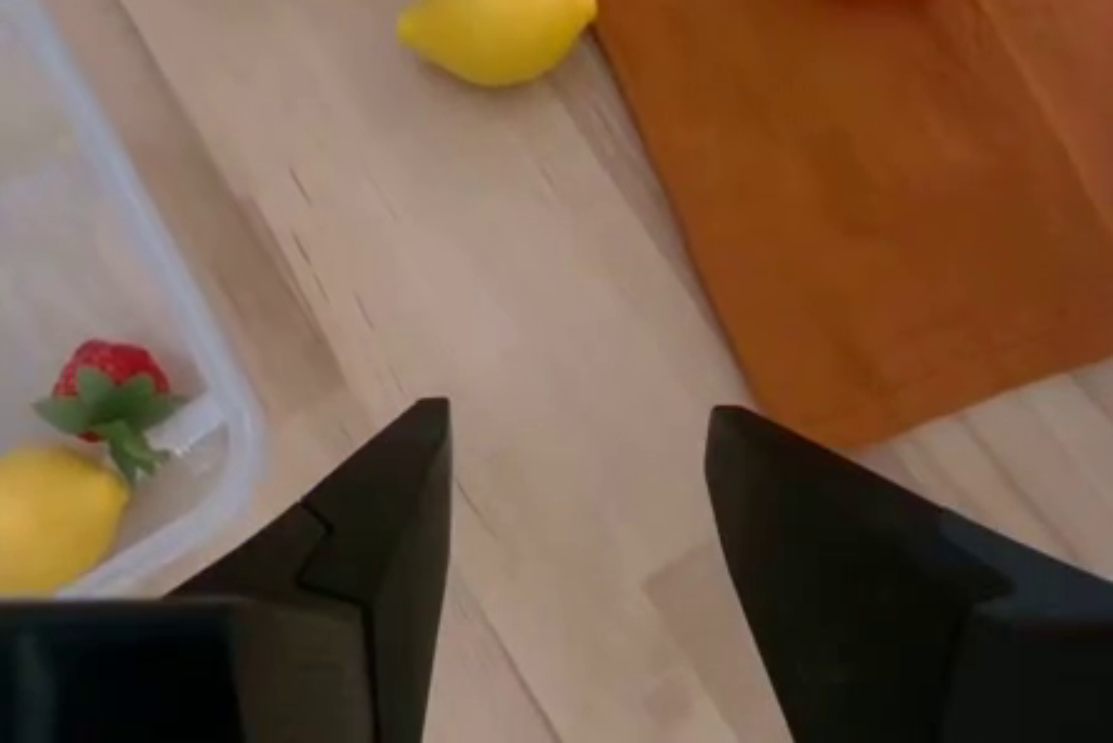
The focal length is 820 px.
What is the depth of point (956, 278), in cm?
26.2
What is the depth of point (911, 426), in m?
0.257
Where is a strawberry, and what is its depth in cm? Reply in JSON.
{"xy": [111, 396], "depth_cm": 23.9}
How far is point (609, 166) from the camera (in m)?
0.277
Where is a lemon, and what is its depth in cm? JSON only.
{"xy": [506, 8], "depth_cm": 24.8}
